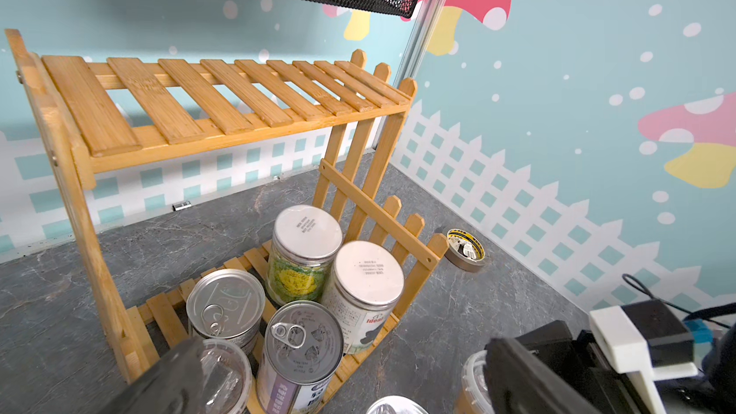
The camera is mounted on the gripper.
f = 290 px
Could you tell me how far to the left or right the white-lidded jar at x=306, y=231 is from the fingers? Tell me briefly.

Probably 4.2 centimeters left.

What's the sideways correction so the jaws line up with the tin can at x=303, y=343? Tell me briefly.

Estimate: 3.5 centimeters left.

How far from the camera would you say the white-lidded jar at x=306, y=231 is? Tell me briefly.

Depth: 35.7 centimeters.

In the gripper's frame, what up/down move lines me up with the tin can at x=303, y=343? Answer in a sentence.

Move 15.2 centimeters down.

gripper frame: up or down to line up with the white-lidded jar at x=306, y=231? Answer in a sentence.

Move the gripper down.

